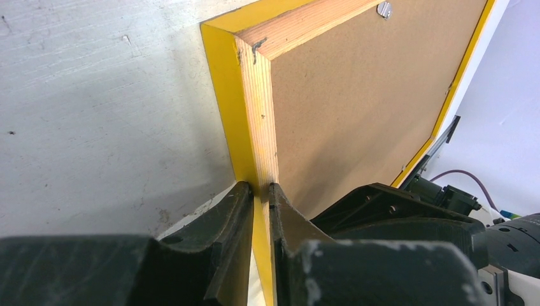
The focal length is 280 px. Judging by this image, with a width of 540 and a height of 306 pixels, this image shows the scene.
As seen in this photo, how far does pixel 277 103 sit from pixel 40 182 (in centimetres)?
9.5

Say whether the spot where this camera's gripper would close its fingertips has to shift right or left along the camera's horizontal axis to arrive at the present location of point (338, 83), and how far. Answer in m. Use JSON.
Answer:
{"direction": "right", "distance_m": 0.049}

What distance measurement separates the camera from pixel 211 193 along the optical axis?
0.473 feet

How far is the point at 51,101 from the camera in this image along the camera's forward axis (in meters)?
0.08

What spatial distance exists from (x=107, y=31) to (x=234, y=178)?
0.09 meters

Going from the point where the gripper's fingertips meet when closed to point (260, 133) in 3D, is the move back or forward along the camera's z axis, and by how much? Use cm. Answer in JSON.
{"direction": "back", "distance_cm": 2.9}

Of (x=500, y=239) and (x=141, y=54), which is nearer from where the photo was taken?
(x=141, y=54)

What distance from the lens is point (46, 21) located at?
6.8 centimetres

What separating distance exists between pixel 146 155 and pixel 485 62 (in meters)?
0.83

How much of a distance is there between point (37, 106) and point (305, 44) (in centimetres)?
10.5

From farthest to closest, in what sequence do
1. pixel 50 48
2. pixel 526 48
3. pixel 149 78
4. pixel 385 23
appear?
pixel 526 48
pixel 385 23
pixel 149 78
pixel 50 48

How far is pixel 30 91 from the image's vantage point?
0.07 m

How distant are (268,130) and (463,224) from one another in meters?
0.11

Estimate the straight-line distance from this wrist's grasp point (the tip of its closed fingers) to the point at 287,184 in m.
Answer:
0.04

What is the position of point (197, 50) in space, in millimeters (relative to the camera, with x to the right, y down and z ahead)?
(-26, -39, 101)

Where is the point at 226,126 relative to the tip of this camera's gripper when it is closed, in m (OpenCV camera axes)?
(-0.014, -0.031, -0.023)

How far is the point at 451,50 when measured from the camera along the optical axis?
0.35 m

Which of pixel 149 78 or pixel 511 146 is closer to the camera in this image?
pixel 149 78

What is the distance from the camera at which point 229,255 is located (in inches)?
3.04

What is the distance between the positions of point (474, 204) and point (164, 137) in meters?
0.61

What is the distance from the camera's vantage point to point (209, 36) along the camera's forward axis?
98 millimetres

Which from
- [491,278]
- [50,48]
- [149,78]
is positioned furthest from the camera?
[491,278]

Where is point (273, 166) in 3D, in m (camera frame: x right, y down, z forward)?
(0.003, 0.005, 0.140)

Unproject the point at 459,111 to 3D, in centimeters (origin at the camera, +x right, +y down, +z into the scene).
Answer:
(53.4, -12.7, 76.3)

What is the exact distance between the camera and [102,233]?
0.11 meters

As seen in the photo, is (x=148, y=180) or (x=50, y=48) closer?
(x=50, y=48)

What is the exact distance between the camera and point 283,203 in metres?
0.11
